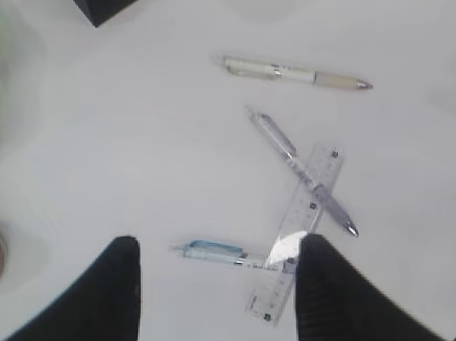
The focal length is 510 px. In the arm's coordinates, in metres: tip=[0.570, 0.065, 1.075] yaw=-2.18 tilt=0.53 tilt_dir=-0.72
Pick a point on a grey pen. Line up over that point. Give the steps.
Grey pen: at (263, 122)
Going straight down, the gripper lands at: (188, 233)
Error right in the picture ≈ 0.064 m
Error up in the picture ≈ 0.097 m
Picture right, in the arm's axes = (cos(yaw), sin(yaw)) = (cos(-2.18), sin(-2.18)) = (-0.572, -0.820)
Picture up, in the arm's axes = (-sin(yaw), cos(yaw)) = (0.820, -0.572)
Move = error right × picture right + error up × picture up = 0.064 × (-0.572, -0.820) + 0.097 × (0.820, -0.572) = (0.043, -0.108) m
Target = tip + move = (0.570, 0.065) + (0.043, -0.108) = (0.613, -0.043) m
Length of the move = √(0.043² + (-0.108)²) = 0.116 m
Lined up already (within 0.02 m)? 0.116 ≥ 0.02, so no
